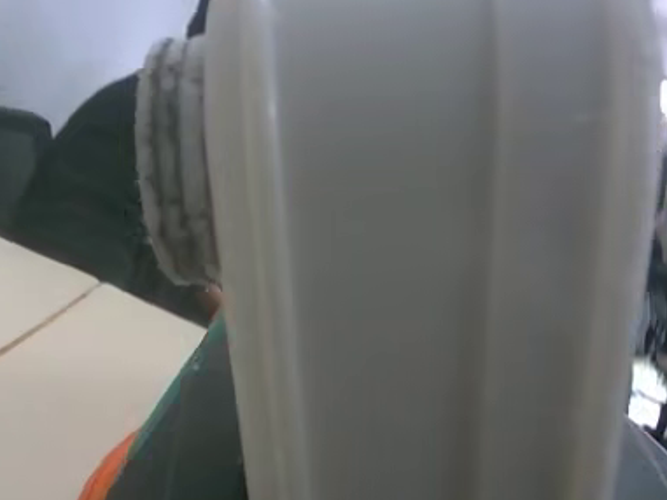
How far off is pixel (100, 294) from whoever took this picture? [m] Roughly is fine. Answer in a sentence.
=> The camera sees pixel (100, 294) at a depth of 0.63 metres.
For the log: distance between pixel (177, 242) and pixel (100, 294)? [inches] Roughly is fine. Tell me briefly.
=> Straight-line distance, pixel (177, 242) to pixel (100, 294): 24 inches.
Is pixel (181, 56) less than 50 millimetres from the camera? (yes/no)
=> no
